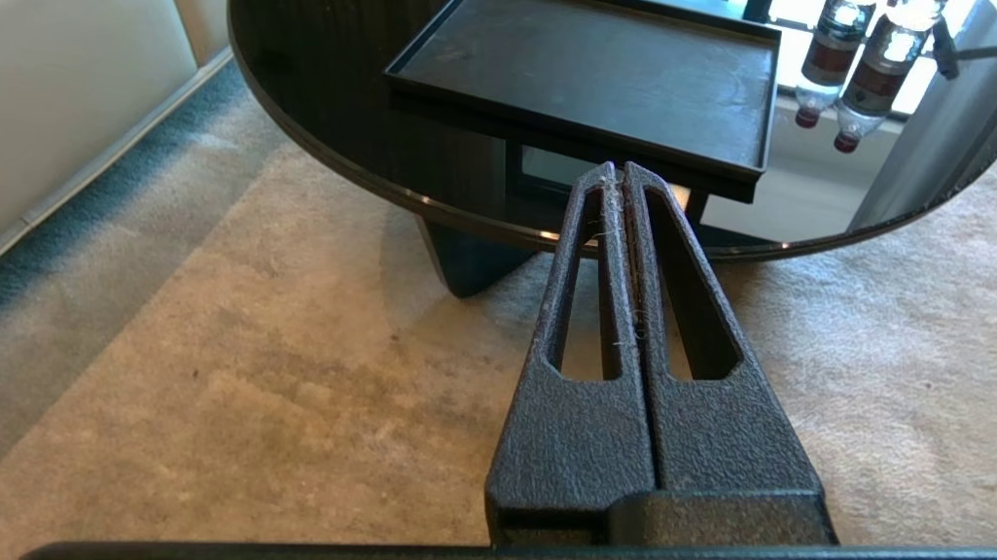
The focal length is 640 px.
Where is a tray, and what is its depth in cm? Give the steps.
Pixel: (596, 75)
Edge pixels: (424, 29), (772, 118)
Apparent size = sqrt((772 - 424)**2 + (118 - 29)**2) = 359 px
Physical size ~ 36.9 cm
Distance = focal length * physical size / apparent size = 640 * 36.9 / 359 = 65.8 cm
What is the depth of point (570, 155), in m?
0.564
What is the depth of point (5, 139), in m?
0.788
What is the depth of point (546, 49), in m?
0.667
